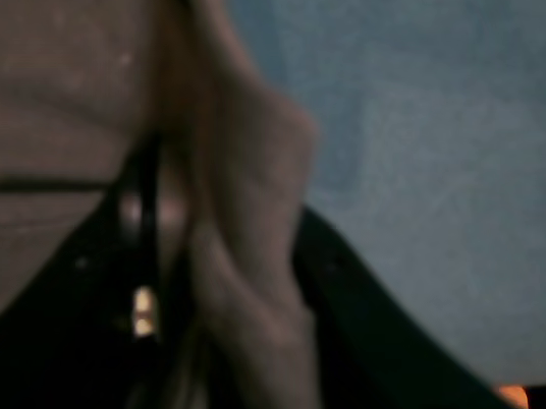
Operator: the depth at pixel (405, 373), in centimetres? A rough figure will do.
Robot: 6
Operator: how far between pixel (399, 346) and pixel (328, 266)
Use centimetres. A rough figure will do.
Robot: 2
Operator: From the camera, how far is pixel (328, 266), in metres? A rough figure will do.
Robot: 0.09
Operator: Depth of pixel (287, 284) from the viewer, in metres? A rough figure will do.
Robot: 0.09
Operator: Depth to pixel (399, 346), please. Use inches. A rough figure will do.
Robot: 3
